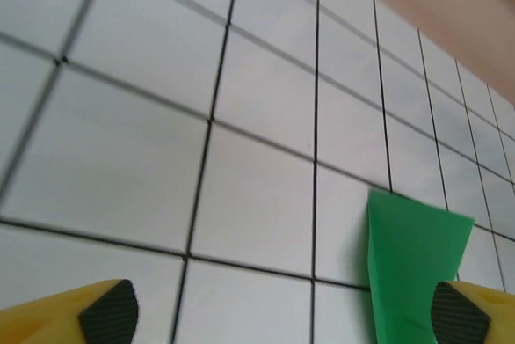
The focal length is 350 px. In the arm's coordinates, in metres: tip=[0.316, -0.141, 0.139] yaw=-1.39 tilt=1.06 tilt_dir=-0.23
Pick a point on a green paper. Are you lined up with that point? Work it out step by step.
Green paper: at (418, 240)
Spot straight below the gripper: (147, 319)
Gap right in the image ~ 0.198 m
Gap up in the image ~ 0.065 m
Image right, in the arm's axes = (cos(yaw), sin(yaw)) = (cos(-1.39), sin(-1.39)) = (0.180, -0.984)
Image up, in the arm's axes = (-sin(yaw), cos(yaw)) = (0.984, 0.180)
Move = gap right * image right + gap up * image up = 0.198 * (0.180, -0.984) + 0.065 * (0.984, 0.180) = (0.100, -0.183) m
Target = tip + move = (0.316, -0.141) + (0.100, -0.183) = (0.416, -0.324) m
Distance to move = sqrt(0.100**2 + (-0.183)**2) = 0.209 m
Lined up (within 0.02 m)? 0.209 >= 0.02, so no
